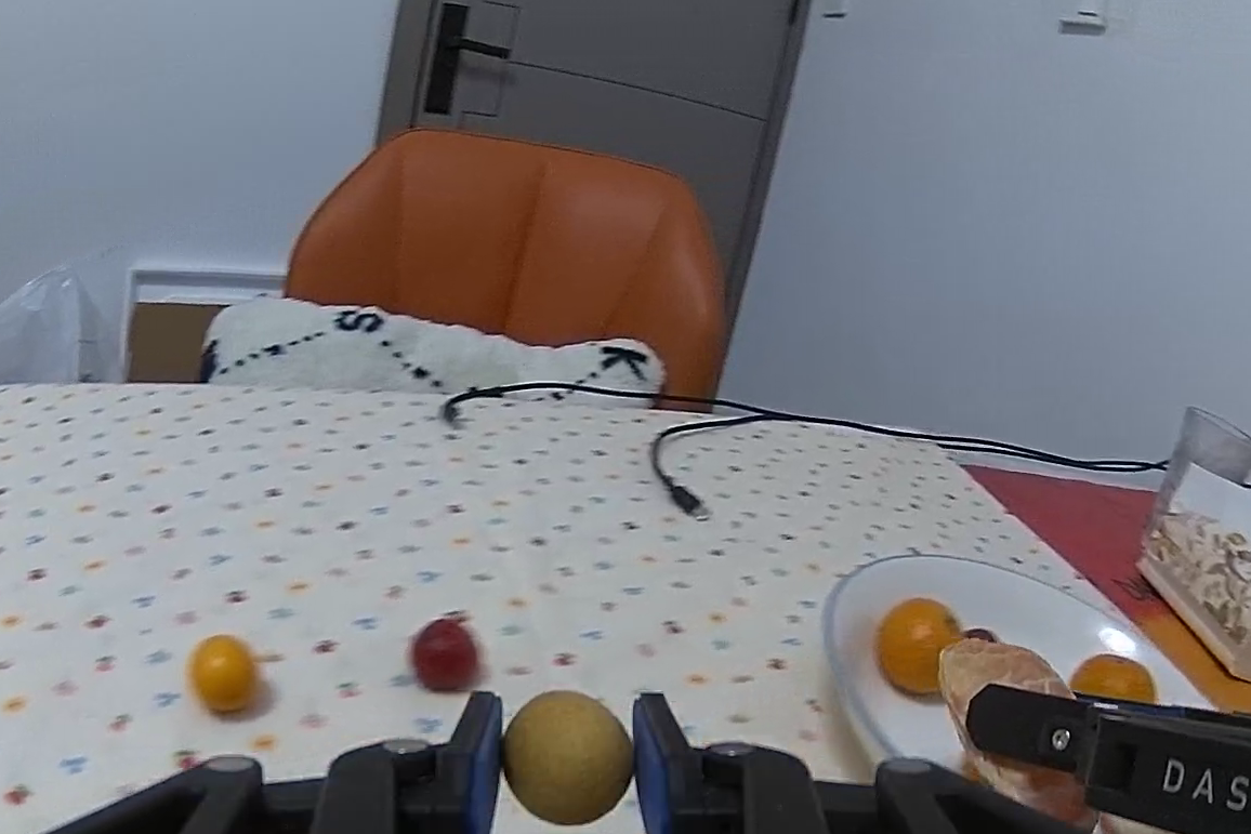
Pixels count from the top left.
For the red fruit located at (446, 656), is its width over 1 cm? Answer: Yes.
Could you check which is nearer to the camera, the white fluffy cushion or the small orange fruit located at (914, 631)? Answer: The small orange fruit.
Please tell me the depth of the red fruit located at (446, 656) as seen from the camera. [centimetres] Answer: 26.9 cm.
